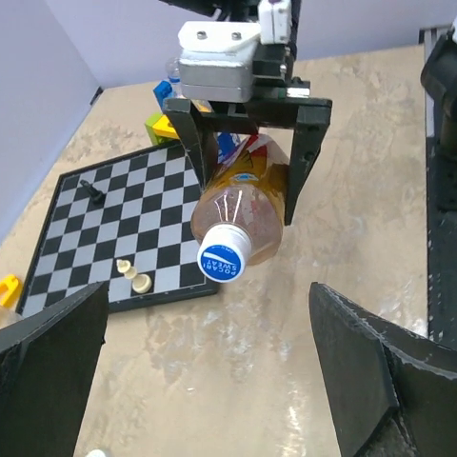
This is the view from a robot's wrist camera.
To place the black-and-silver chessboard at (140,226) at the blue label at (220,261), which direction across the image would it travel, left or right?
right
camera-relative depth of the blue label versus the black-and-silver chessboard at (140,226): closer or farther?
closer
